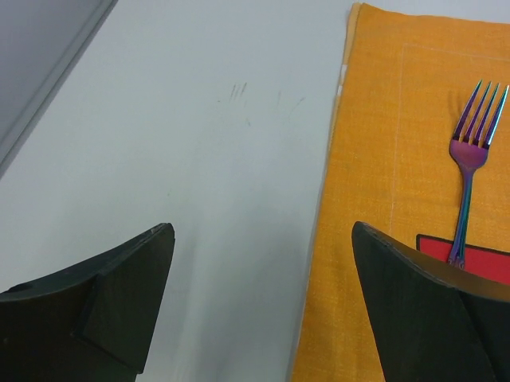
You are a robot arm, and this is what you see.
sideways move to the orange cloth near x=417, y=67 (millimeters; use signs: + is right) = 138
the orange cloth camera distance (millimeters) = 274
